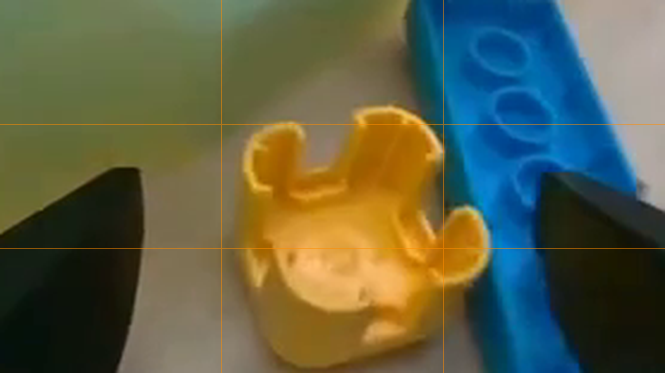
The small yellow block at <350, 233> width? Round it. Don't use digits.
four centimetres
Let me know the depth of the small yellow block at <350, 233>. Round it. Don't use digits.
thirteen centimetres
